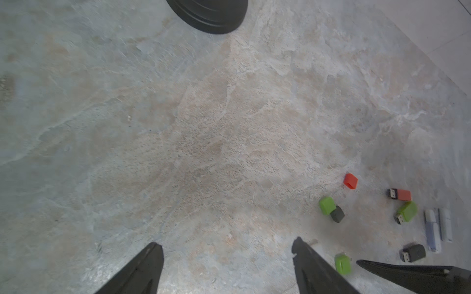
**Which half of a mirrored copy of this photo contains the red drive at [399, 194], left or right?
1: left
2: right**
1

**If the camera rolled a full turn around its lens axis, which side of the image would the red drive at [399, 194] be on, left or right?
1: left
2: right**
2

